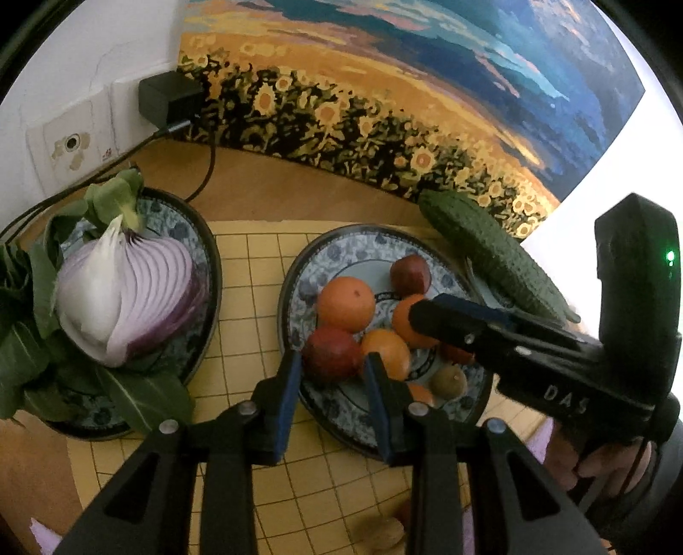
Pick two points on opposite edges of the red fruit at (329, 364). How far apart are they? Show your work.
Real span ≈ 2.9 cm
Edges: (323, 384), (341, 329)
Apparent span = sqrt((341 - 323)^2 + (384 - 329)^2) = 58 px
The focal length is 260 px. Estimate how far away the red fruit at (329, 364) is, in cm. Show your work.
Depth = focal length * real span / apparent span = 260 * 2.9 / 58 = 13.0 cm
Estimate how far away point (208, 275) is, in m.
0.141
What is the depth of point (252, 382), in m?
0.138
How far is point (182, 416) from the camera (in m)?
0.101
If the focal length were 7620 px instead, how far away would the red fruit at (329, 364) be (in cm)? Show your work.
Depth = focal length * real span / apparent span = 7620 * 2.9 / 58 = 381.0 cm
